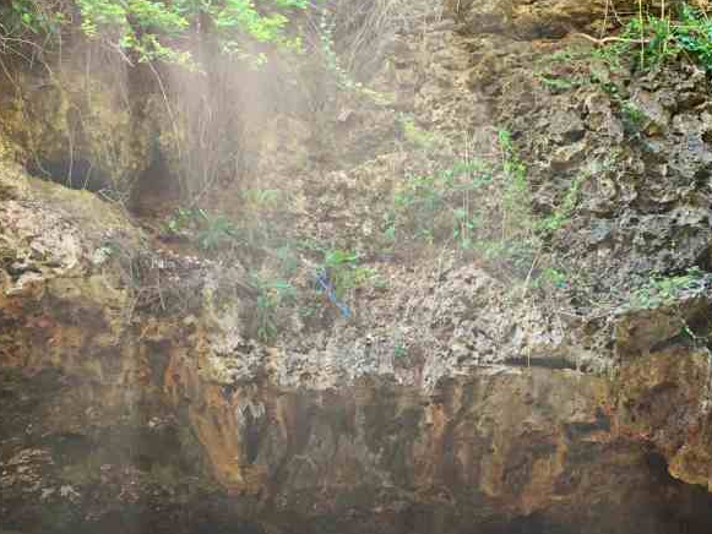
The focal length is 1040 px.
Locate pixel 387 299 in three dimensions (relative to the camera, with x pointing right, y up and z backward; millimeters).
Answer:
(350, -360, -11234)

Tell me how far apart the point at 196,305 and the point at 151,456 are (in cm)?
222

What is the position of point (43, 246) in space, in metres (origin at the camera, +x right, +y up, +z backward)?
(-2.76, 0.15, -9.54)

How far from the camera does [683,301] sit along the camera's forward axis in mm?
10340

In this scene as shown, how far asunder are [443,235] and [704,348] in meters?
3.02

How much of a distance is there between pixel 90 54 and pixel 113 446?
422cm

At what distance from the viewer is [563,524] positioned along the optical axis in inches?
506

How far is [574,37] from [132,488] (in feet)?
23.6

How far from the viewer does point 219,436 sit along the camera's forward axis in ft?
36.6

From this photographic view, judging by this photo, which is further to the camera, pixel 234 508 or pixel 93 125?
pixel 234 508

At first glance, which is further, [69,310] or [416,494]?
[416,494]

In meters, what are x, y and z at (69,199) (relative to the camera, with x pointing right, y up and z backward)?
(-2.65, 0.61, -10.06)

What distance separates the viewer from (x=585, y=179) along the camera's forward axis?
438 inches

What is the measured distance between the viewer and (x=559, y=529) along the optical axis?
13.0 meters

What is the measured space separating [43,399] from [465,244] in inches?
186

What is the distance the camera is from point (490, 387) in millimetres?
10811

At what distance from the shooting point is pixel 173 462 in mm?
11886

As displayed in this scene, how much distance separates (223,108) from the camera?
37.8 feet

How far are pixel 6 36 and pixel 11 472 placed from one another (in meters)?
4.81

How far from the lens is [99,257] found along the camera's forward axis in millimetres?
9877
